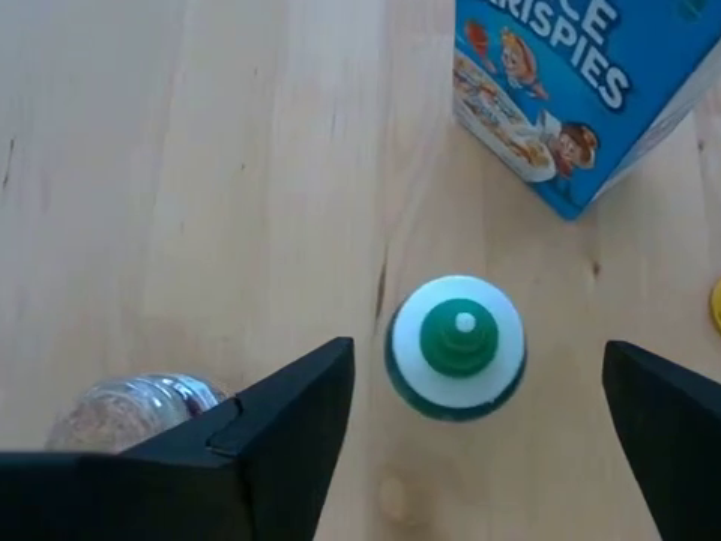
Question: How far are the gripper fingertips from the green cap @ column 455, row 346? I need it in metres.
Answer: 0.018 m

